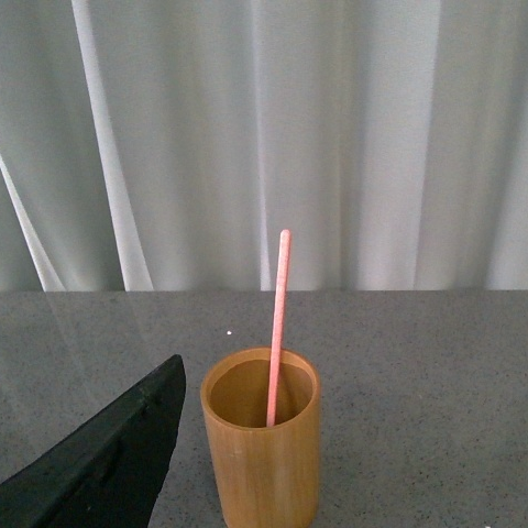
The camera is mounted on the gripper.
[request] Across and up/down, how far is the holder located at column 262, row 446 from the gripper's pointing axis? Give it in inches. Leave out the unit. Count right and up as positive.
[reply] (-2, -7)
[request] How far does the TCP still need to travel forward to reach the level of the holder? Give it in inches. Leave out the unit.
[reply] 4
